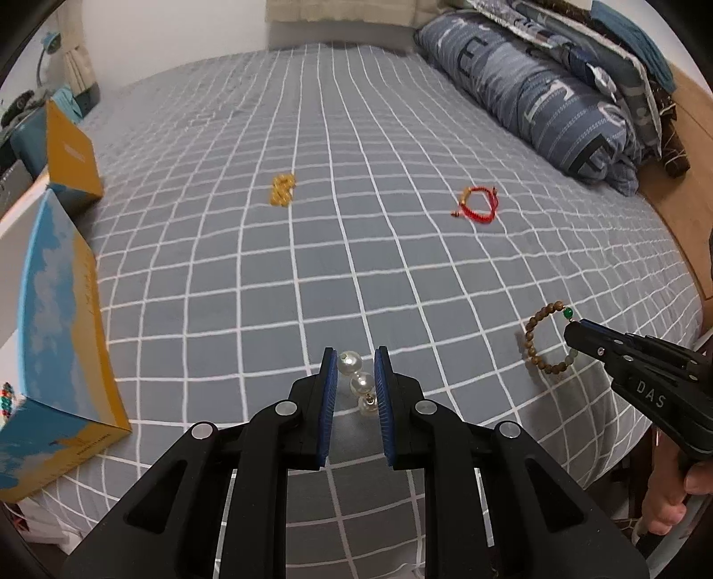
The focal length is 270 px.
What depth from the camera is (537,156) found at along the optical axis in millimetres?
469

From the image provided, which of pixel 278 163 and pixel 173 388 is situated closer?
pixel 173 388

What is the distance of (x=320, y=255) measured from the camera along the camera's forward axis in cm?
24.4

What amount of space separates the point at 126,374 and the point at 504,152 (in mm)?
657

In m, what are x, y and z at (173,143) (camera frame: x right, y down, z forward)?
(-0.350, -0.287, 0.384)

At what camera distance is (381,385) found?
0.092 metres

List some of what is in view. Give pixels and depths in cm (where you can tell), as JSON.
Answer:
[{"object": "pearls", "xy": [362, 384]}, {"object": "box", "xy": [67, 321]}, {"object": "bed", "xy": [313, 267], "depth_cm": 23.6}]

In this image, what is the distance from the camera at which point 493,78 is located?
484 millimetres

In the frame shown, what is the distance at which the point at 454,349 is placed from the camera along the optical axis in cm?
20.8

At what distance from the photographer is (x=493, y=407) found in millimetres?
179

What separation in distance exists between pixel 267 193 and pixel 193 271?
0.127 m

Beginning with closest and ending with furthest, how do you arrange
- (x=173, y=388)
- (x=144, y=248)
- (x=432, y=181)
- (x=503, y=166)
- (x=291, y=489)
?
(x=291, y=489)
(x=173, y=388)
(x=144, y=248)
(x=432, y=181)
(x=503, y=166)

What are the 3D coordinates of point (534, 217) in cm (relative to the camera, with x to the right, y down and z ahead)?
(25.0, -10.5, 31.1)

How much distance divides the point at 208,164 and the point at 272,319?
0.290 m

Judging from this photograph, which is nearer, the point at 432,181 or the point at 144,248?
the point at 144,248

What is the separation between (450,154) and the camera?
0.388 metres

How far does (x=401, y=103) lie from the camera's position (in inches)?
20.97

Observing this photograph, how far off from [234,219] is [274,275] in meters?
0.092
